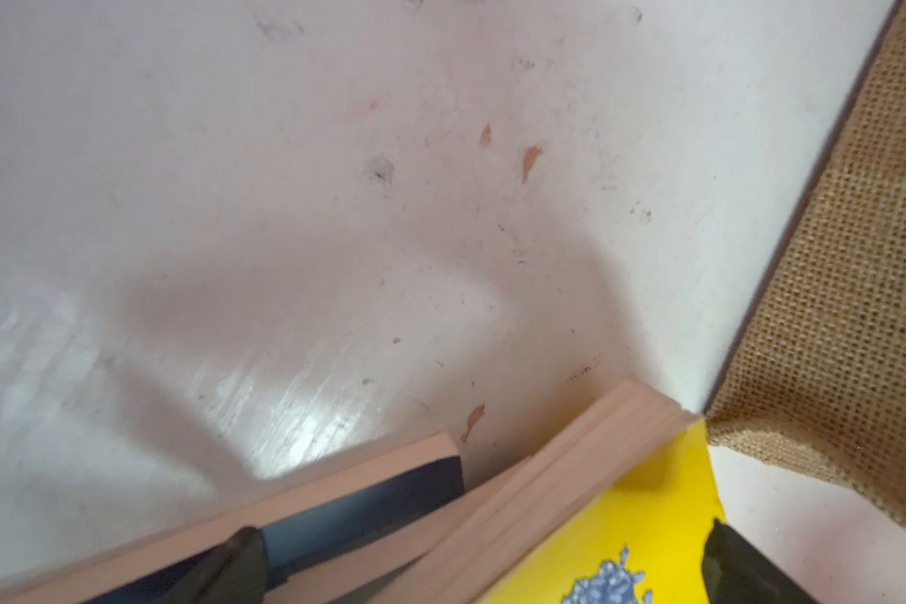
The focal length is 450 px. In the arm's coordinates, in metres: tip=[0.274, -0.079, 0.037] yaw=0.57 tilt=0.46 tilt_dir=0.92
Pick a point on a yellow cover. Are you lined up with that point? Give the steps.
Yellow cover: pixel (579, 596)
Spot straight below the gripper: (445, 489)
Gap right in the picture ≈ 0.020 m
Gap up in the picture ≈ -0.013 m
Picture right, in the arm's axes = (cos(yaw), sin(yaw)) = (cos(0.57), sin(0.57)) = (0.842, 0.540)
Picture up, in the arm's axes = (-sin(yaw), cos(yaw)) = (-0.540, 0.842)
Move = gap right × picture right + gap up × picture up = 0.020 × (0.842, 0.540) + (-0.013) × (-0.540, 0.842) = (0.024, 0.000) m
Target = tip + move = (0.274, -0.079) + (0.024, 0.000) = (0.298, -0.079) m
Length of the move = √(0.024² + 0.000²) = 0.024 m
Lined up (within 0.02 m)? 0.024 ≥ 0.02, so no
